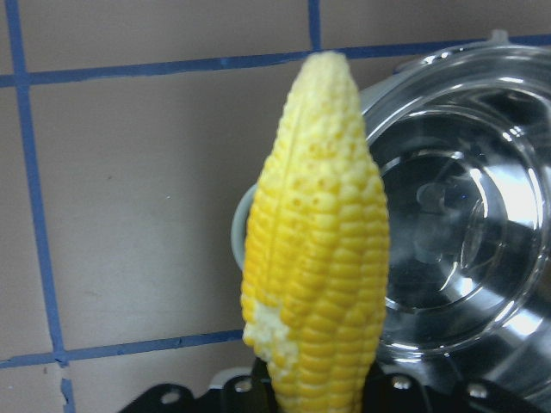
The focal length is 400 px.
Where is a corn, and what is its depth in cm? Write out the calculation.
Pixel: (316, 270)
Edge pixels: (247, 227), (388, 238)
Size in the image = sqrt((388 - 247)^2 + (238 - 227)^2) = 141 px
Real size: about 4.1 cm
Distance from the camera = focal length * real size / size in the image = 400 * 4.1 / 141 = 11.6 cm
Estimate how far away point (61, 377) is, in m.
0.359
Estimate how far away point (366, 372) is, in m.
0.117
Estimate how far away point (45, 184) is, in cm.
33.7
